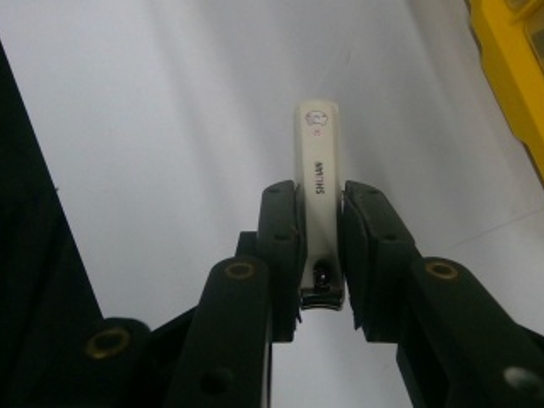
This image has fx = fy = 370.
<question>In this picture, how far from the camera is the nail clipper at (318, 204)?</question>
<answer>roughly 9.7 centimeters</answer>
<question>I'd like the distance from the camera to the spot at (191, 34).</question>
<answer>roughly 23.5 centimeters</answer>
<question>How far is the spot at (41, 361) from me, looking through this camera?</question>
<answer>roughly 29.7 centimeters</answer>
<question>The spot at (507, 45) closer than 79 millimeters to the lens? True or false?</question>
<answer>false</answer>
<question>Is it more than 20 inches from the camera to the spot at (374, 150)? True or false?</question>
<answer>false</answer>
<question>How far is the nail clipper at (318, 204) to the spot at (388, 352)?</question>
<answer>roughly 16.0 centimeters</answer>
